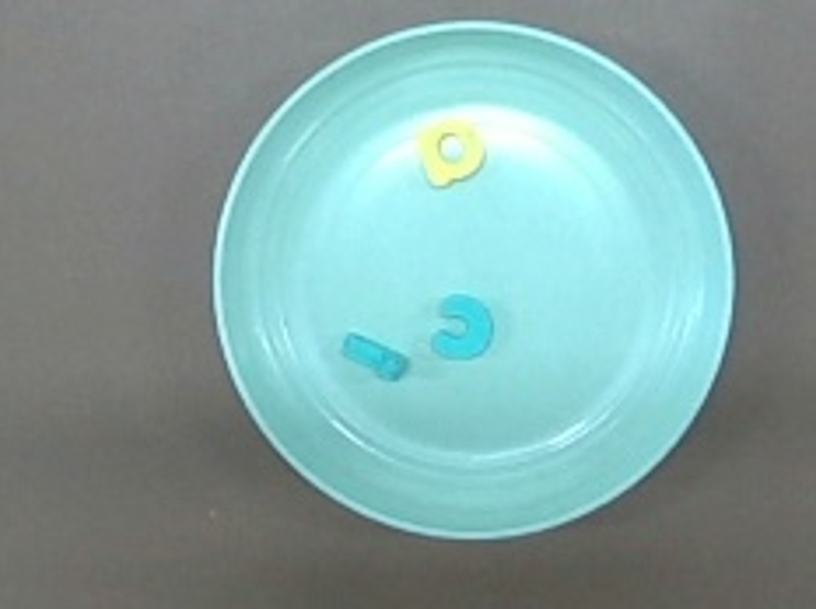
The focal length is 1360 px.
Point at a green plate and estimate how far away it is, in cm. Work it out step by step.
Location: (471, 236)
Edges: (243, 396), (706, 164)
Span in the image = √((706 − 243)² + (396 − 164)²) = 518 px
Physical span ≈ 19.8 cm
Depth = focal length × physical span ÷ span in the image = 1360 × 19.8 ÷ 518 = 52.0 cm
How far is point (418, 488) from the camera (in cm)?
52.8
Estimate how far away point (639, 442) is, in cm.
52.0
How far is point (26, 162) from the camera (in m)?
0.549
